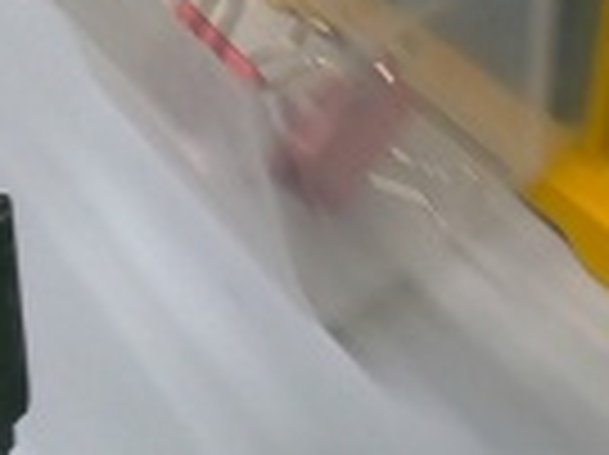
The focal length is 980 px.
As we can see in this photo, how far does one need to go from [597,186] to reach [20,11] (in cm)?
21.9

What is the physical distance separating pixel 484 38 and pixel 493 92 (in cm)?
1.9

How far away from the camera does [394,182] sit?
0.203m

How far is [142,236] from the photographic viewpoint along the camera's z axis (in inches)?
11.06

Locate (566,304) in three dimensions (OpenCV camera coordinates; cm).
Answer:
(6.7, 2.0, 24.9)

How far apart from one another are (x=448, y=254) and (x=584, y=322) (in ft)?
0.132

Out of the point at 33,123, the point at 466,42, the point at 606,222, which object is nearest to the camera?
the point at 466,42

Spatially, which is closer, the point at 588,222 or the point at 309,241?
the point at 309,241

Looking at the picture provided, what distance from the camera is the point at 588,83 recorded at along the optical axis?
22.3 cm

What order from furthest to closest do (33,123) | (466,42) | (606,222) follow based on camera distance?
(33,123) > (606,222) > (466,42)

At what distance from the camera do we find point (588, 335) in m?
0.243

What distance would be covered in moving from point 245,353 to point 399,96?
96 millimetres

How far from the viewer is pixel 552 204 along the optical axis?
0.249m

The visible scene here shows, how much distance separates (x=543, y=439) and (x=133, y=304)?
112 mm

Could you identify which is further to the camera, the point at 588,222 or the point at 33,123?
the point at 33,123

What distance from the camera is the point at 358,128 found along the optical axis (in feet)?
0.598

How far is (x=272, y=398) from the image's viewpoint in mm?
244

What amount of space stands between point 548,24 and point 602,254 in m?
0.072

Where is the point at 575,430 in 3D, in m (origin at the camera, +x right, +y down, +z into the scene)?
(0.063, 0.047, 0.228)

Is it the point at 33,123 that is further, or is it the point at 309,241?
the point at 33,123

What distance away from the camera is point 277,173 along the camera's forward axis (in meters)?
0.178

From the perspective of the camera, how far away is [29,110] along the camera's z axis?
320mm

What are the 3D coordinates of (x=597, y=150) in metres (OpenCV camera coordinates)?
(0.073, -0.019, 0.238)
